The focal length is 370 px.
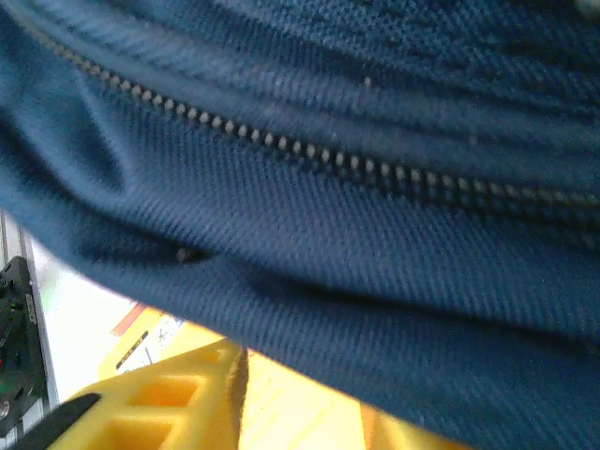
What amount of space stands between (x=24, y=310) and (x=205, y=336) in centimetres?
25.9

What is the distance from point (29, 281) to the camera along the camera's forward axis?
0.395 m

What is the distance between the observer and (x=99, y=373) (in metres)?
0.252

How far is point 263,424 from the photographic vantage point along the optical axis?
17.3 cm

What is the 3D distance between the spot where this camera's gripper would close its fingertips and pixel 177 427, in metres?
0.043

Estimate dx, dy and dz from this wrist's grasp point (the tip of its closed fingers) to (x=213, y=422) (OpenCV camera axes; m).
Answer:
(-0.016, 0.000, -0.031)

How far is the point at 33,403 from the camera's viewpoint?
296 mm

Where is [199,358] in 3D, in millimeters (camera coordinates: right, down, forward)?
(-21, 29, 79)

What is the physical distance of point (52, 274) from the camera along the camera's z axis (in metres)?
0.372

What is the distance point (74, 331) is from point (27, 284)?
13.3cm

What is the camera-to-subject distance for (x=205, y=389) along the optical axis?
0.067m

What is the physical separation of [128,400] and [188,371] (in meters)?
0.012

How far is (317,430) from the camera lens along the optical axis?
159 mm

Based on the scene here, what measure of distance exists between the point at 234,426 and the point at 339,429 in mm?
90

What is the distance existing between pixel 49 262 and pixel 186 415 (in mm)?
413

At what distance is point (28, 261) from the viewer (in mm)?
419

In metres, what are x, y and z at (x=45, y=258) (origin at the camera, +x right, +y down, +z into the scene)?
(-0.276, 0.036, 0.399)

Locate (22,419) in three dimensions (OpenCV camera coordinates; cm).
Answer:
(-22.3, 15.8, 29.7)

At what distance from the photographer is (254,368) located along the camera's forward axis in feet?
0.618
